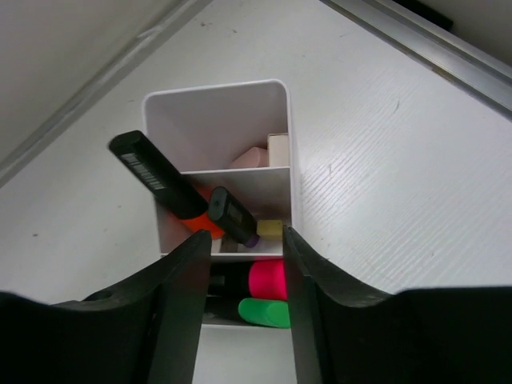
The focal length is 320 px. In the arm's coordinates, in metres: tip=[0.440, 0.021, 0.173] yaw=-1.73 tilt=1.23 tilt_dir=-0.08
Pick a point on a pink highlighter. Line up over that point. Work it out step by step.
Pink highlighter: at (258, 279)
Spot straight below the gripper: (272, 256)
Offset right in the image ≈ -0.013 m
Offset up in the image ≈ -0.013 m
Image right, in the arm's axes = (cos(yaw), sin(yaw)) = (cos(-1.73), sin(-1.73)) = (-0.159, -0.987)
Image up, in the arm's axes = (-sin(yaw), cos(yaw)) = (0.987, -0.159)
Move = offset right × image right + offset up × image up = -0.013 × (-0.159, -0.987) + (-0.013) × (0.987, -0.159) = (-0.011, 0.015) m
Target = tip + move = (0.440, 0.021) + (-0.011, 0.015) = (0.429, 0.036) m
Length of the move = √((-0.011)² + 0.015²) = 0.019 m
Lined up to begin with (within 0.02 m)? 0.019 < 0.02, so yes
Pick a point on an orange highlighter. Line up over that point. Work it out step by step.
Orange highlighter: at (173, 191)
Spot straight below the gripper: (272, 256)
Offset right in the image ≈ -0.056 m
Offset up in the image ≈ 0.037 m
Image right, in the arm's axes = (cos(yaw), sin(yaw)) = (cos(-1.73), sin(-1.73)) = (-0.159, -0.987)
Image up, in the arm's axes = (-sin(yaw), cos(yaw)) = (0.987, -0.159)
Move = offset right × image right + offset up × image up = -0.056 × (-0.159, -0.987) + 0.037 × (0.987, -0.159) = (0.045, 0.049) m
Target = tip + move = (0.440, 0.021) + (0.045, 0.049) = (0.485, 0.070) m
Length of the move = √(0.045² + 0.049²) = 0.067 m
Lined up to begin with (within 0.02 m)? 0.067 ≥ 0.02, so no
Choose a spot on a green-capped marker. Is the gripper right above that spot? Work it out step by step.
Green-capped marker: at (257, 311)
Spot straight below the gripper: (272, 256)
Offset right in the image ≈ -0.012 m
Offset up in the image ≈ -0.034 m
Image right, in the arm's axes = (cos(yaw), sin(yaw)) = (cos(-1.73), sin(-1.73)) = (-0.159, -0.987)
Image up, in the arm's axes = (-sin(yaw), cos(yaw)) = (0.987, -0.159)
Move = offset right × image right + offset up × image up = -0.012 × (-0.159, -0.987) + (-0.034) × (0.987, -0.159) = (-0.032, 0.017) m
Target = tip + move = (0.440, 0.021) + (-0.032, 0.017) = (0.408, 0.038) m
Length of the move = √((-0.032)² + 0.017²) = 0.036 m
Lined up (within 0.02 m)? 0.036 ≥ 0.02, so no
